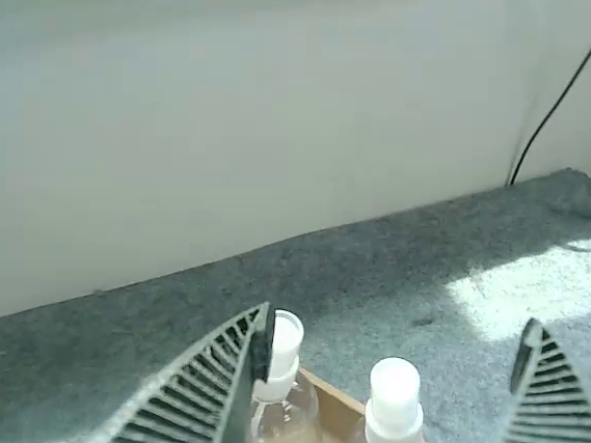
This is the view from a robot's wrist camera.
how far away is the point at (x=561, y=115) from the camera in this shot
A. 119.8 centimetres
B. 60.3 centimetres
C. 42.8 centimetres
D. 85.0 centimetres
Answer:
C.
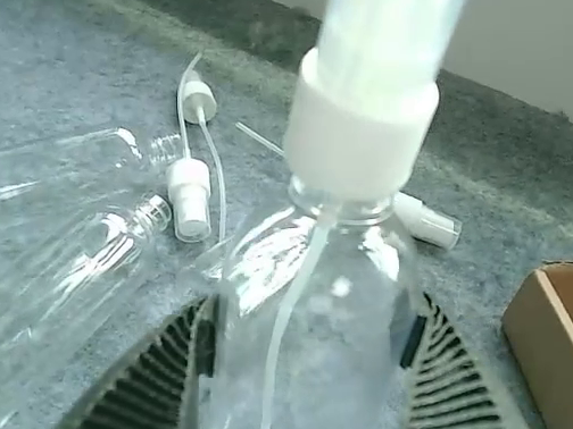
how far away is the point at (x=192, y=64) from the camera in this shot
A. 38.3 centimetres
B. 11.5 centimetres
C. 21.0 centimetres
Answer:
A.
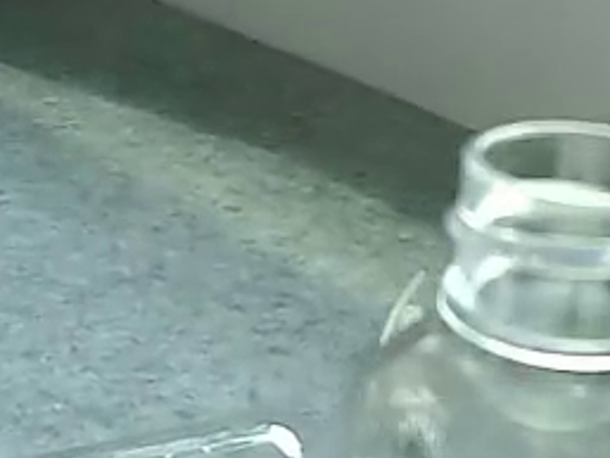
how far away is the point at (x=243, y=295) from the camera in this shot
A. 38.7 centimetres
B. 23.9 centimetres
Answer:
A.
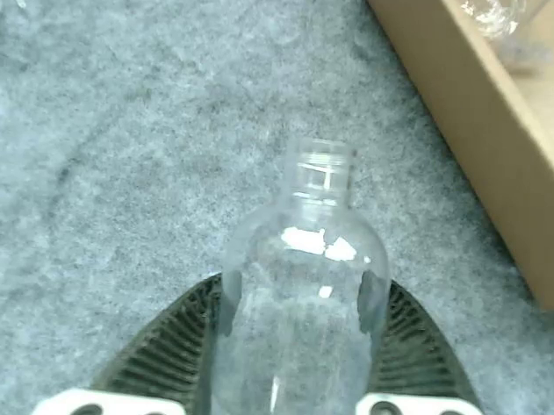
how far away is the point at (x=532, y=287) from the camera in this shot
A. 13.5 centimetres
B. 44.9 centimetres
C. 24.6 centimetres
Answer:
A.
